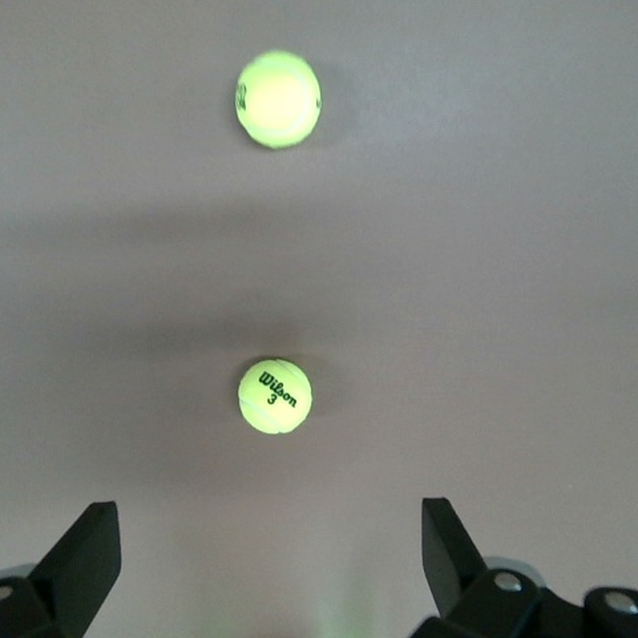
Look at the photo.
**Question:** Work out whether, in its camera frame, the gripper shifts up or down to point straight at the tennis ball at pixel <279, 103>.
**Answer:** Up

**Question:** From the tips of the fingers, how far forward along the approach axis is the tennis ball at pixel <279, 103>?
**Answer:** About 0.237 metres

